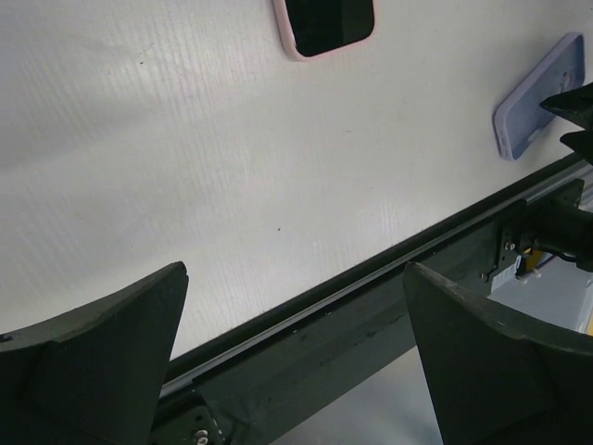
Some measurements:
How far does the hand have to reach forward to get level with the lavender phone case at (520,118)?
27.2 cm

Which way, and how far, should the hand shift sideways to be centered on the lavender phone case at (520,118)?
25.1 cm to the right

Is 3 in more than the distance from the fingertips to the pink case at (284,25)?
Nope

